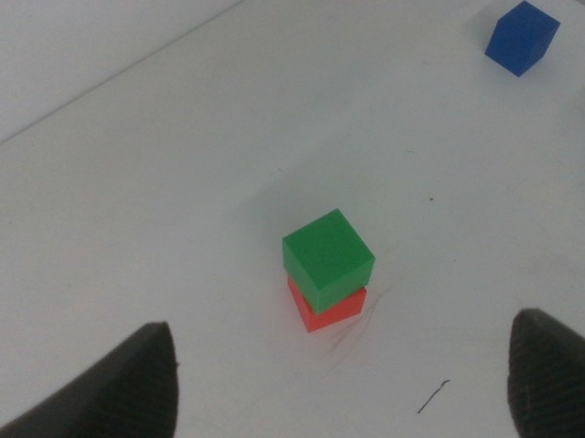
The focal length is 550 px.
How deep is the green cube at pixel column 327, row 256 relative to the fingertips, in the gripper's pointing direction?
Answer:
27.5 centimetres
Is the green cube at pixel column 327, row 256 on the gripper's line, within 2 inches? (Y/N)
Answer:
N
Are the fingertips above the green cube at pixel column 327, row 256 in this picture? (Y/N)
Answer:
N
